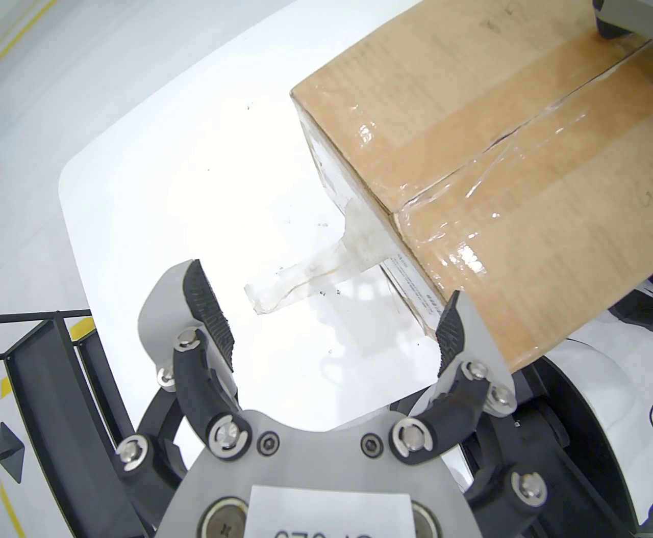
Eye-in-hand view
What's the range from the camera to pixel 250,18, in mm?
1078 mm
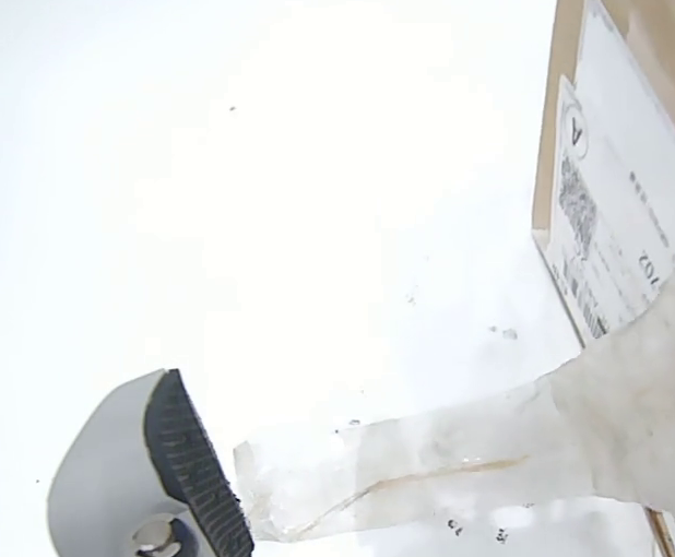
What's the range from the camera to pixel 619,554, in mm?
183 mm
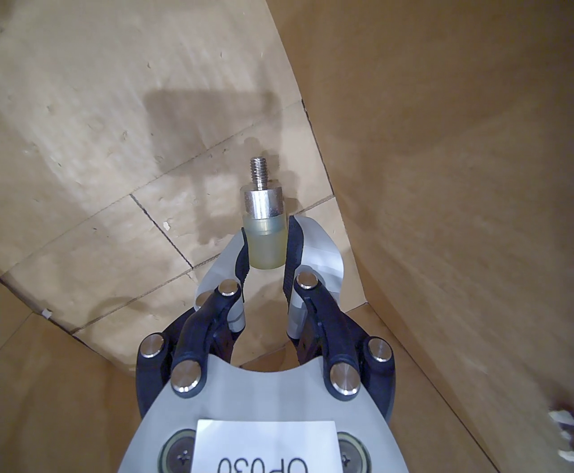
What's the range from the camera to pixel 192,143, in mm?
113 mm
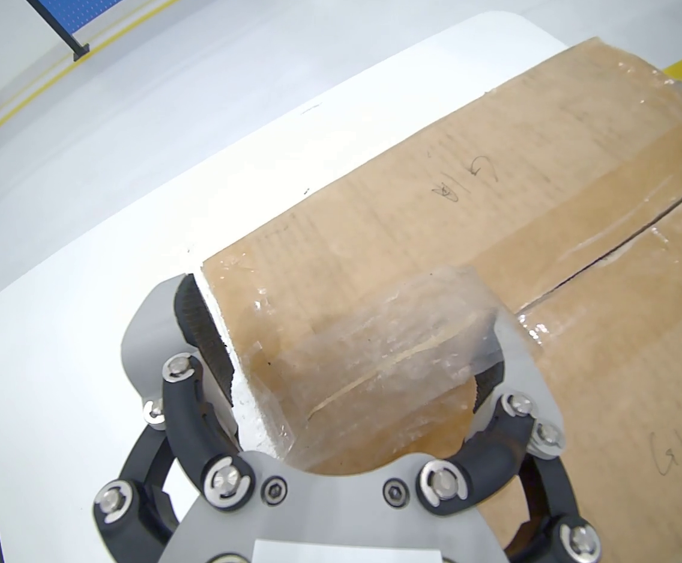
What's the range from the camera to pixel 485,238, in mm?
148 mm
